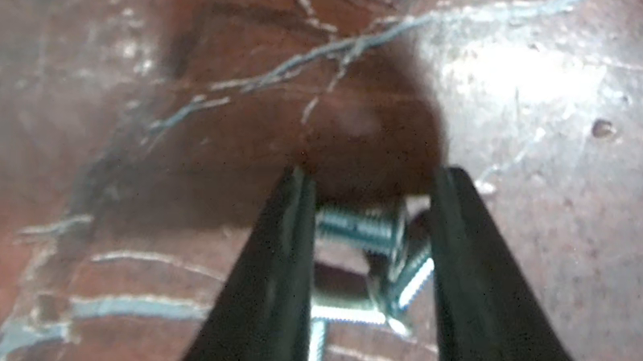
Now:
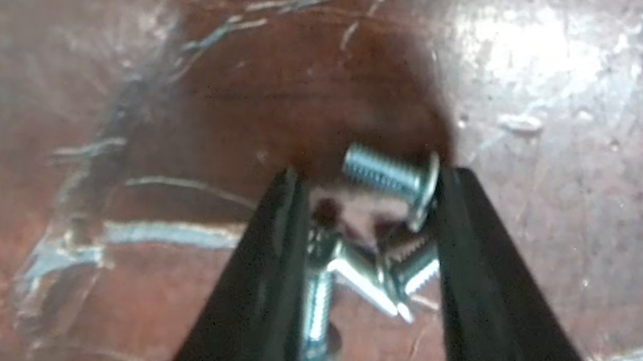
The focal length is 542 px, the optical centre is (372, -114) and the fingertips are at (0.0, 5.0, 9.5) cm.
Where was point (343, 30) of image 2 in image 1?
[303, 106]
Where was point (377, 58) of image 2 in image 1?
[337, 131]
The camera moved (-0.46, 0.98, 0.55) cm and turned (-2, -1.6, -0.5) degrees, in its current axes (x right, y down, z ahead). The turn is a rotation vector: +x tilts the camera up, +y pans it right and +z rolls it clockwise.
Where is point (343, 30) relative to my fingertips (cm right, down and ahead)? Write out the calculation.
Same point in image 1: (303, 106)
Lens distortion: small, but non-square pixels can throw off triangulation
Estimated depth ~ 8.9 cm
Right of the camera ~ -0.5 cm
Down from the camera ~ 2.2 cm
From the fingertips = (right, down, depth) - fingertips = (-0.5, 2.2, 8.9) - (0.0, 5.0, 9.5) = (-0.5, -2.8, -0.6) cm
Between the fingers? no
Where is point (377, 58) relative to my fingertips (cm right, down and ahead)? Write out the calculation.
Same point in image 1: (337, 131)
Lens distortion: small, but non-square pixels can throw off triangulation
Estimated depth ~ 9.1 cm
Right of the camera ~ 0.1 cm
Down from the camera ~ 2.7 cm
From the fingertips = (right, down, depth) - fingertips = (0.1, 2.7, 9.1) - (0.0, 5.0, 9.5) = (0.1, -2.3, -0.4) cm
Between the fingers? no
